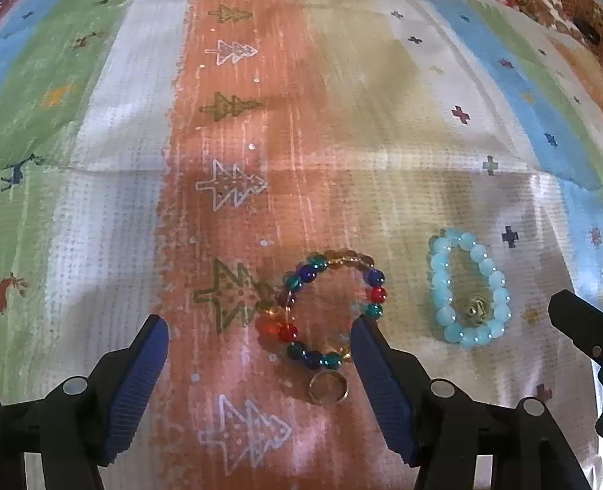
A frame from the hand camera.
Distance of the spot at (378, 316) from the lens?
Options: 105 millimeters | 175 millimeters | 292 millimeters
175 millimeters

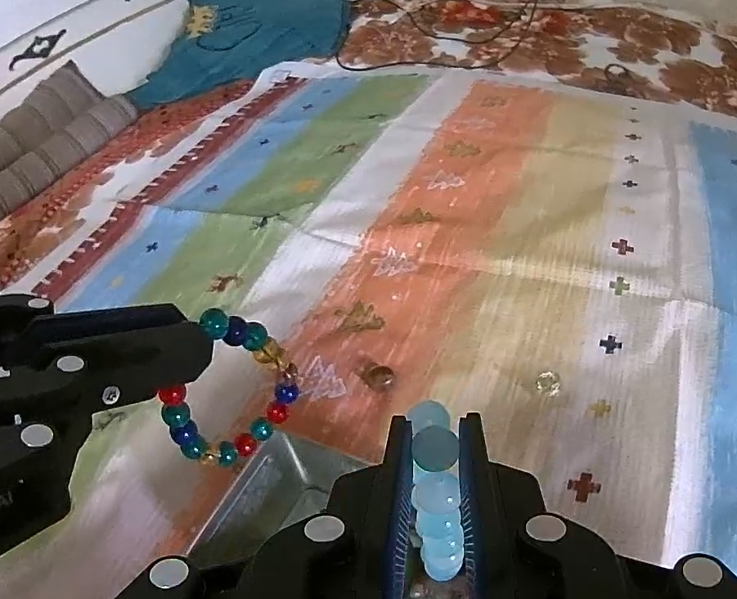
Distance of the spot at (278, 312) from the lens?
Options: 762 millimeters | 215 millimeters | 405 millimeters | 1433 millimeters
405 millimeters

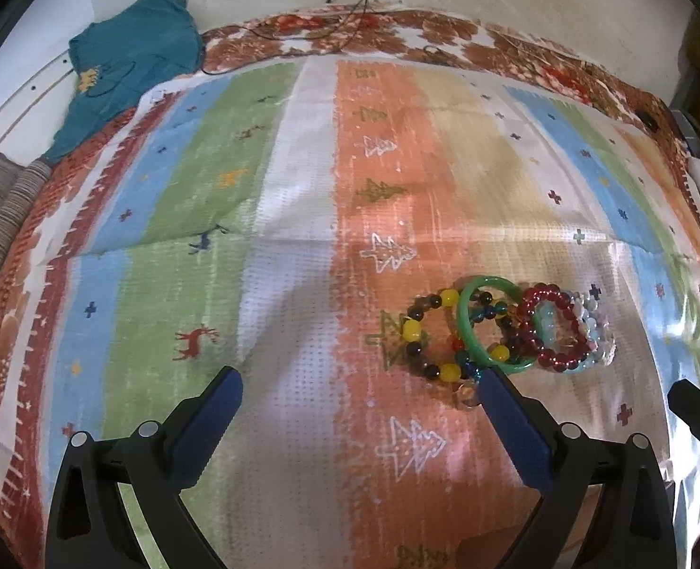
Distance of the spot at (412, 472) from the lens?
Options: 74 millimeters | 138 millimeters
138 millimeters

